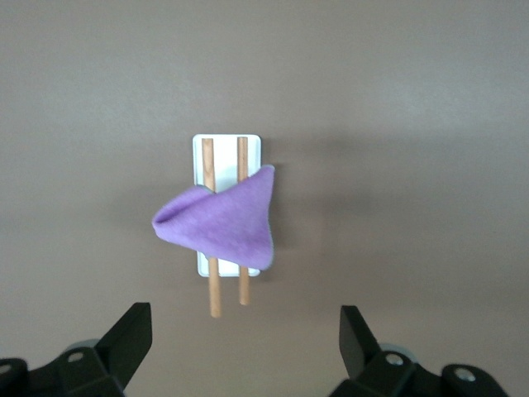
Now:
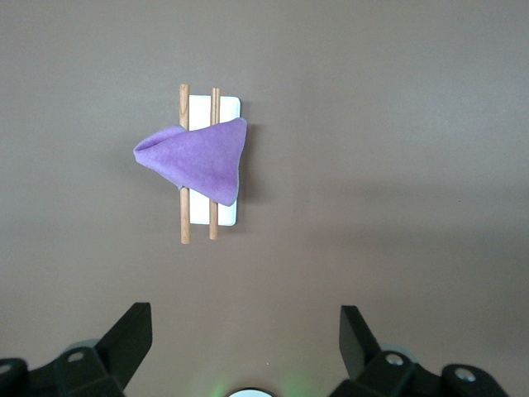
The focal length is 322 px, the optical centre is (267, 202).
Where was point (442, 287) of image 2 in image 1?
[478, 319]
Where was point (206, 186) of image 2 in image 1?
[240, 255]
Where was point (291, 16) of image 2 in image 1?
[316, 39]
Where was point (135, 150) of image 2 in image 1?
[155, 222]
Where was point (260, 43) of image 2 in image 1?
[281, 71]
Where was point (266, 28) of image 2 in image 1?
[288, 53]
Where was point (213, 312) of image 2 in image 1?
[238, 364]
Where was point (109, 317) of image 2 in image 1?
hidden
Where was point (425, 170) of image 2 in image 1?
[462, 203]
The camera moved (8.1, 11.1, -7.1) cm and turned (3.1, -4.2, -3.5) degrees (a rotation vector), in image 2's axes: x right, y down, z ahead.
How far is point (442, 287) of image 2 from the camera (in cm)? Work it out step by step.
Same point in image 1: (478, 319)
Lens distortion: small
With the camera's turn undone = (478, 319) rotated by (-3.1, 4.2, 3.5) degrees = (510, 361)
Shift in y = 361 − 287 = 74 px
Pixels from centre = 361 − 202 = 159 px
Depth = (focal length × move down − pixels from centre × move ahead) ÷ shift = (322 × 11.1 − 159 × (-7.1)) ÷ 74 = (3574.2 − (-1128.9)) ÷ 74 = 4703.1 ÷ 74 = 63.6 cm
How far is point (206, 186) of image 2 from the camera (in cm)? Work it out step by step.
Same point in image 1: (240, 255)
Lens distortion: small
With the camera's turn undone = (240, 255) rotated by (-3.1, 4.2, 3.5) degrees = (260, 272)
Shift in y = 272 − 186 = 86 px
Pixels from centre = 272 − 202 = 70 px
Depth = (focal length × move down − pixels from centre × move ahead) ÷ shift = (322 × 11.1 − 70 × (-7.1)) ÷ 86 = (3574.2 − (-497)) ÷ 86 = 4071.2 ÷ 86 = 47.3 cm
